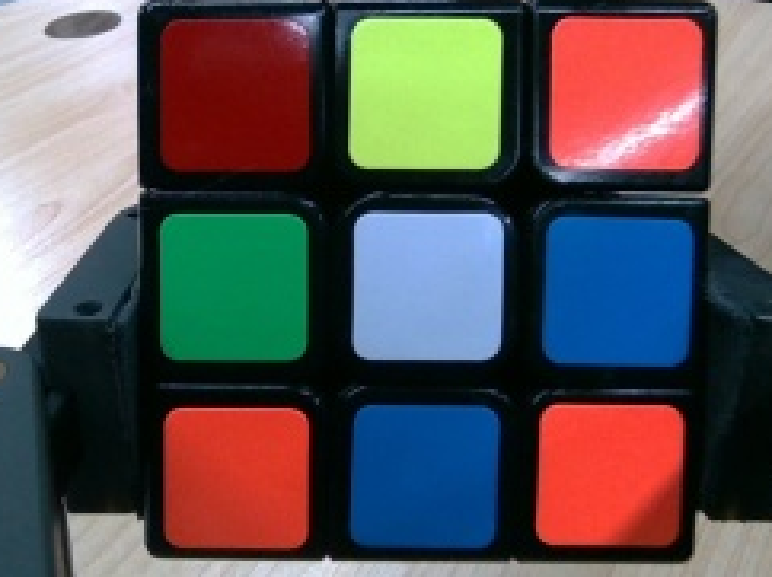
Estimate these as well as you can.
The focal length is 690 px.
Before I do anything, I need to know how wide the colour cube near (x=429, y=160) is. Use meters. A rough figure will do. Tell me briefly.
About 0.06 meters across.
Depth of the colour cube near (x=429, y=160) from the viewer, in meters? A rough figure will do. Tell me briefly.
Around 0.07 meters.
